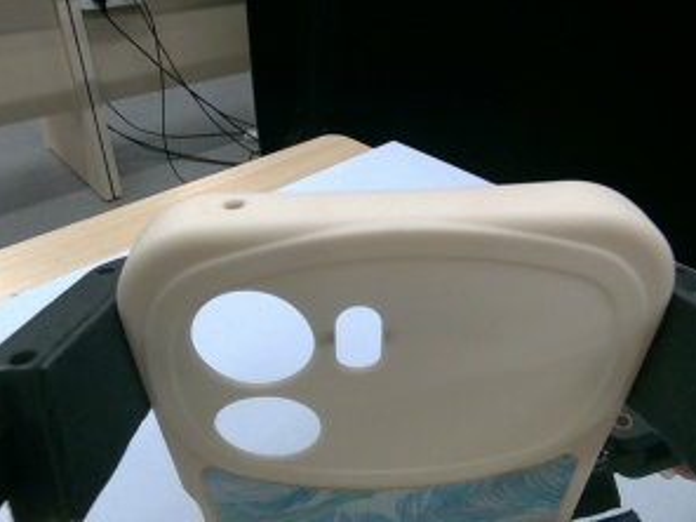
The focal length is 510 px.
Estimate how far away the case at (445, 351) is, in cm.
8.2
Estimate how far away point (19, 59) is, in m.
1.34
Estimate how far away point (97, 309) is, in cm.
7.5
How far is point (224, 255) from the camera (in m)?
0.07
